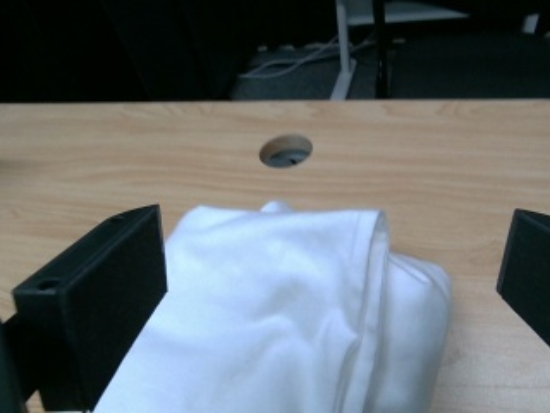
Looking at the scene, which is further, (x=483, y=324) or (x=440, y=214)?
(x=440, y=214)

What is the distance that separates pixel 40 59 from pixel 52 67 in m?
0.052

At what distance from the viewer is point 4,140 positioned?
0.466 metres

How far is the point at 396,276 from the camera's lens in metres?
0.178

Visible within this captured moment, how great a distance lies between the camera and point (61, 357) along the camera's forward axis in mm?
62

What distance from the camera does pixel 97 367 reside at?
68 millimetres

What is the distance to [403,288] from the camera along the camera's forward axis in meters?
0.175

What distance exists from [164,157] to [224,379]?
0.253m

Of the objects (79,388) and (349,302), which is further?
(349,302)

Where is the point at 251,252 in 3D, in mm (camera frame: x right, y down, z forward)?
(-12, 24, 201)

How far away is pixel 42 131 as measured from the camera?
18.30 inches

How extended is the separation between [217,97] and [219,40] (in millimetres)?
256

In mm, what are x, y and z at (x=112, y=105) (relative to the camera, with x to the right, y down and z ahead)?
(-203, -126, 477)

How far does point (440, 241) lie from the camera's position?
24.1 centimetres

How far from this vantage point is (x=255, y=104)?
413mm

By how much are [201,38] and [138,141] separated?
1330mm

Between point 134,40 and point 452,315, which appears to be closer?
point 452,315

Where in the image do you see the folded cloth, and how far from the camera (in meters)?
(291, 302), 0.188 meters
